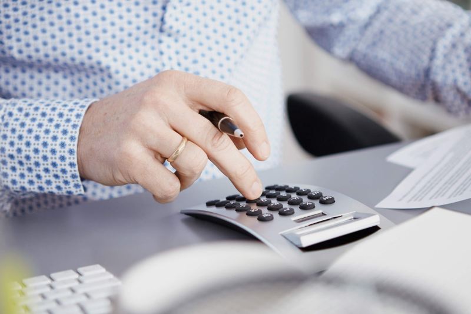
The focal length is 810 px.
### Is the black pen at pixel (222, 123)'s width under 1 inch? Return a boolean.
true

### What's the range from the camera to the black pen at pixel (222, 123)? [inches]
24.8 inches

### Which object has the greater depth, the chair backrest at pixel (332, 125) or the white computer keyboard at pixel (67, 291)?
the chair backrest

